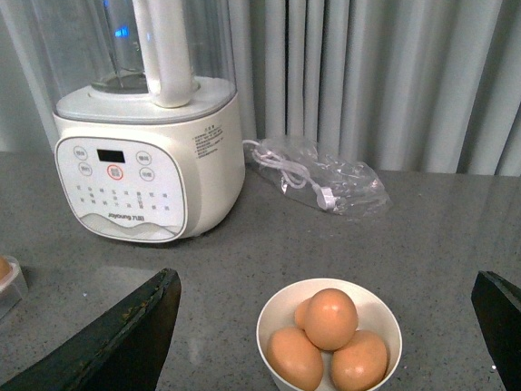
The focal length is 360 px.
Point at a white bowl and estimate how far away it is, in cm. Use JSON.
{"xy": [277, 315], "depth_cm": 32.7}
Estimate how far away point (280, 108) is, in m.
0.625
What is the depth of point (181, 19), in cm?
34.1
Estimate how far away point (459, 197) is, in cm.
58.5
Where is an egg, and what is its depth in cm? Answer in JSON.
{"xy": [295, 358], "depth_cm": 28.2}
